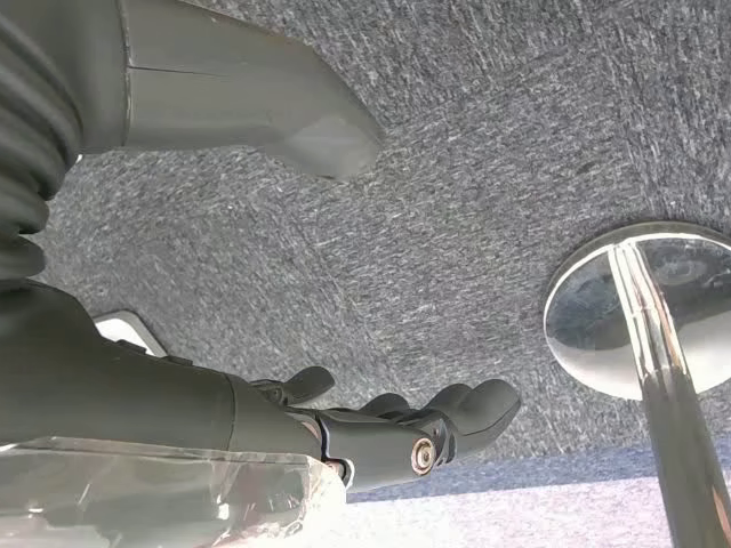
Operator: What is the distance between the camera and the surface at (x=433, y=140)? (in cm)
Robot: ~65.3 centimetres.
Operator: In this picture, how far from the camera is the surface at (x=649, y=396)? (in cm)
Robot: ~55.3 centimetres.
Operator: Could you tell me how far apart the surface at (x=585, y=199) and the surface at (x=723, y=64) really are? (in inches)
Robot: ~8.1 inches.
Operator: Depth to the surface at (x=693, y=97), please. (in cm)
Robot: ~55.0 centimetres.
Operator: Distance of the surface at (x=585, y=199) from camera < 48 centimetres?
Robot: No.
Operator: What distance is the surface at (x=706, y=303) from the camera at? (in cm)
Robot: ~65.5 centimetres.
